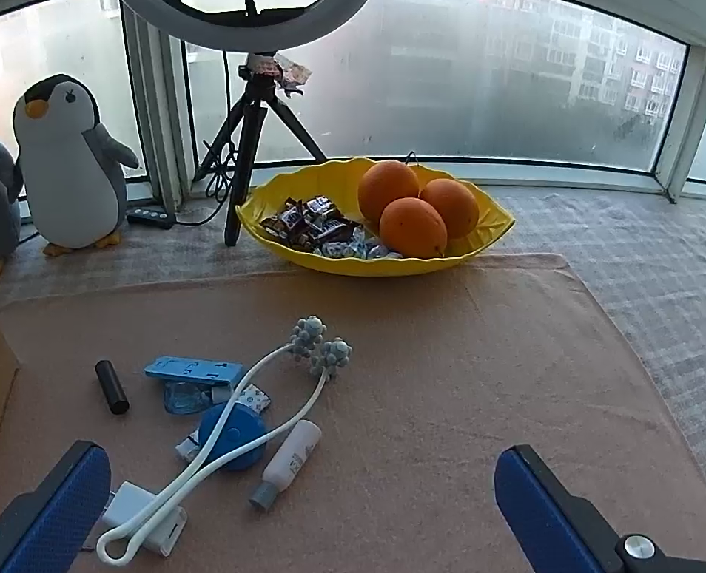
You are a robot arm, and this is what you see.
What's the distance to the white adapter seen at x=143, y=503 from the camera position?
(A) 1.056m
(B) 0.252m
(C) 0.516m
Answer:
B
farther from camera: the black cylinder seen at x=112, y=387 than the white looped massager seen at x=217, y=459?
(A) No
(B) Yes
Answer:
B
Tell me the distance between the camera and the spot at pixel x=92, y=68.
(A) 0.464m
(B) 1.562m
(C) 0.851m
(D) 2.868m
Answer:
A
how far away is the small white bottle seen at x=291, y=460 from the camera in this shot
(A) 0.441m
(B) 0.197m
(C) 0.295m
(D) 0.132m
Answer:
C
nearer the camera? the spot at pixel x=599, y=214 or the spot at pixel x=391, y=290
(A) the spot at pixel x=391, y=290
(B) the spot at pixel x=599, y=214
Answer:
A
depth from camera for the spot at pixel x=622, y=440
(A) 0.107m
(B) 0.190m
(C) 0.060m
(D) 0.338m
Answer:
D
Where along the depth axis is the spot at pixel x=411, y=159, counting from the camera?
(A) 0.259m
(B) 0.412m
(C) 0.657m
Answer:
C
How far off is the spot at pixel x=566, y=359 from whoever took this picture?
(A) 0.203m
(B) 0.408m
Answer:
B
